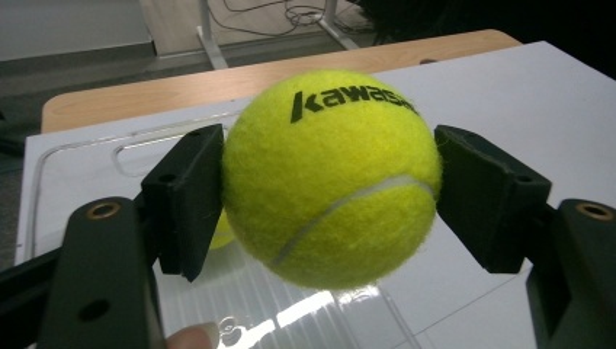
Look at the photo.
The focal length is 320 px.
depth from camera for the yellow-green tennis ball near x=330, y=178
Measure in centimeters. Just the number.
6.6
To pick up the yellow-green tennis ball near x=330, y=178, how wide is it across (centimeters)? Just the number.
5.6
